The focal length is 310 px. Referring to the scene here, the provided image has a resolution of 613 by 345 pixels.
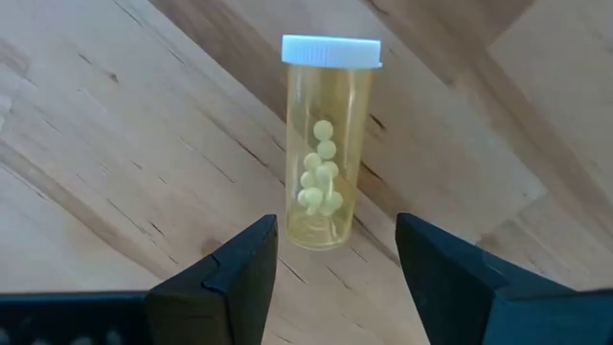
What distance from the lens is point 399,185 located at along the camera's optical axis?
111 mm

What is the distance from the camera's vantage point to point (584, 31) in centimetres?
8.7

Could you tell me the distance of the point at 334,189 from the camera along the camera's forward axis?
0.108 metres

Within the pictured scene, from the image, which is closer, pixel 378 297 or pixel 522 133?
pixel 522 133

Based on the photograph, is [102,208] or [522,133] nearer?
[522,133]

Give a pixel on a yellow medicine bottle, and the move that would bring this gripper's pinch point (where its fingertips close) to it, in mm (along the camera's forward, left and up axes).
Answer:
(327, 144), offset (-6, 6, 28)

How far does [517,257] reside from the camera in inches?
4.49

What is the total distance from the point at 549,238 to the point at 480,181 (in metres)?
0.034

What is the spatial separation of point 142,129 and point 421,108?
103 millimetres

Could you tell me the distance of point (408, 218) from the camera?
0.102 m

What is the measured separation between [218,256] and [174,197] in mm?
65

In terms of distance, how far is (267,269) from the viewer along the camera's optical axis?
87 millimetres

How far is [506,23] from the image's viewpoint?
0.294 ft

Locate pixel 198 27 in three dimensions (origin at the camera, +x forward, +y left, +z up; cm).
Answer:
(10.2, 3.8, 4.8)

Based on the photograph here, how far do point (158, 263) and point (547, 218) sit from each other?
15.8 centimetres

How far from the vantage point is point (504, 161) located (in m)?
0.103

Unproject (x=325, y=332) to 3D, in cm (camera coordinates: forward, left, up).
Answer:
(14.0, -0.6, -7.2)

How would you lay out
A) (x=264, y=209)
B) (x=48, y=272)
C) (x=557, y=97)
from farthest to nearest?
(x=48, y=272)
(x=264, y=209)
(x=557, y=97)
